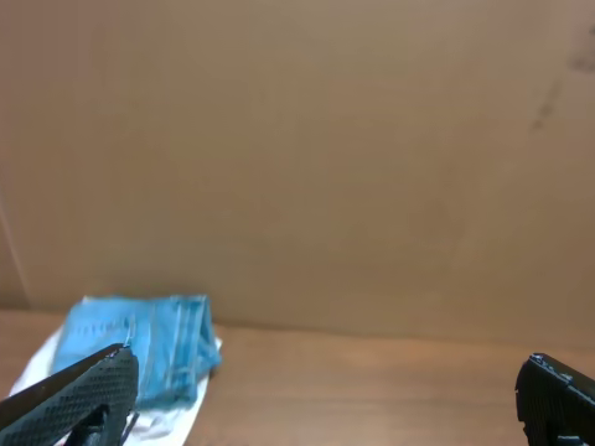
1. Would you say the spot at pixel (424, 409) sits under 40 centimetres away from the camera?
no
2. Could you estimate how far the spot at pixel (184, 126) is from the camera?
around 62.6 centimetres
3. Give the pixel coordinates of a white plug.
This image doesn't seem to have a white plug in it.
4. i need the depth for the brown wall at (330, 161)
around 65.8 centimetres
